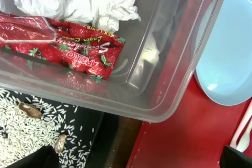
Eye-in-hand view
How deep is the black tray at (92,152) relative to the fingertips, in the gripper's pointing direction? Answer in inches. 4
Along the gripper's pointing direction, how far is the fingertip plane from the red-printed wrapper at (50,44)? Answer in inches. 4
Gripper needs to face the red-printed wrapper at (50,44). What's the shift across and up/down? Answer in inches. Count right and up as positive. -4, 2
